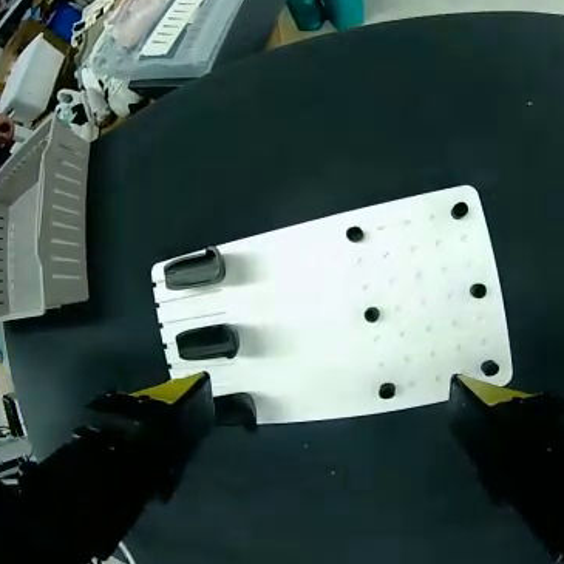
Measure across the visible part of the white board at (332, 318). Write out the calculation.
True size: about 15.7 cm
Endpoints: (311, 221), (354, 414)
Size in the image = sqrt((354 - 311)^2 + (414 - 221)^2) = 198 px
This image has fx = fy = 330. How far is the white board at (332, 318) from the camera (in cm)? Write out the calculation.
Distance from the camera = focal length * true size / size in the image = 330 * 15.7 / 198 = 26.2 cm
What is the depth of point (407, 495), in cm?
22.9
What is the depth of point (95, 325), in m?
0.312
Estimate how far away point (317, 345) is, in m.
0.246
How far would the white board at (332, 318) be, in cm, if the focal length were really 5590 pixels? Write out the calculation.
Distance from the camera = focal length * true size / size in the image = 5590 * 15.7 / 198 = 443.2 cm
